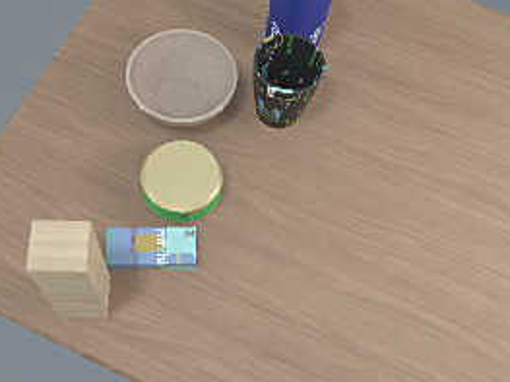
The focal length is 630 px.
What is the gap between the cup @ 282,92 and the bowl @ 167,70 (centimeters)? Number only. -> 1.8
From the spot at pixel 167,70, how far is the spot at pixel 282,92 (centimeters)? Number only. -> 16.2
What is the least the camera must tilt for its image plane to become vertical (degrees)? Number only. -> 64
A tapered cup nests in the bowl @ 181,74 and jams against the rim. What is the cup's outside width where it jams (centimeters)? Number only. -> 11.3
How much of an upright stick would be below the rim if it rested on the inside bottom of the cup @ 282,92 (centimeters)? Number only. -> 8.4
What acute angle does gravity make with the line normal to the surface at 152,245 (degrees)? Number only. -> 0
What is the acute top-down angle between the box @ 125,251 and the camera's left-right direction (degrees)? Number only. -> 4
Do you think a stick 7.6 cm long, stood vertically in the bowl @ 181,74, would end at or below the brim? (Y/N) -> N
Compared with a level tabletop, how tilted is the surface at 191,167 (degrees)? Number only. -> 0
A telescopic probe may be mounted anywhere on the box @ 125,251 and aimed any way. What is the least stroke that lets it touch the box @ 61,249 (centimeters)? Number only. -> 0.7
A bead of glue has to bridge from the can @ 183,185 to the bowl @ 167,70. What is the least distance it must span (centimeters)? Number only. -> 1.5
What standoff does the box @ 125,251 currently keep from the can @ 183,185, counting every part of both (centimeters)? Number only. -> 1.1
